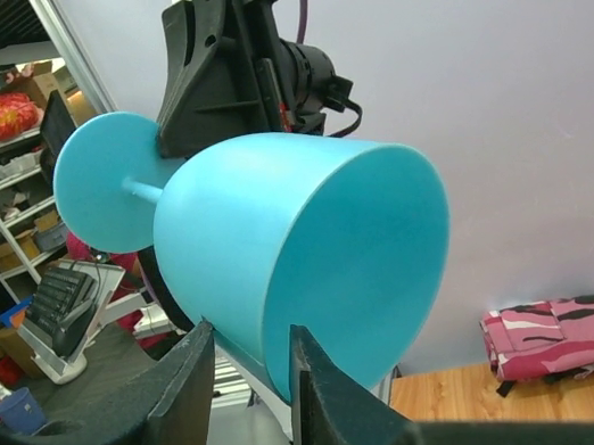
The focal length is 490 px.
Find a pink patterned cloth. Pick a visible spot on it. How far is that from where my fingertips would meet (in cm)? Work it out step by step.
Where the fingertips would meet: at (251, 334), depth: about 14.9 cm
Pink patterned cloth: at (571, 336), depth: about 70.6 cm
Ahead = object depth - fingertip depth = 70.6 - 14.9 = 55.7 cm
Right of the fingertips: about 44.4 cm
Down from the fingertips: about 7.6 cm
Distance = sqrt(ahead^2 + right^2 + down^2) = sqrt(55.7^2 + 44.4^2 + 7.6^2) = 71.6 cm
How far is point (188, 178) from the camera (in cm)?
16.4
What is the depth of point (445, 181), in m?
0.760
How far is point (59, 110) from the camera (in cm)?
74.9
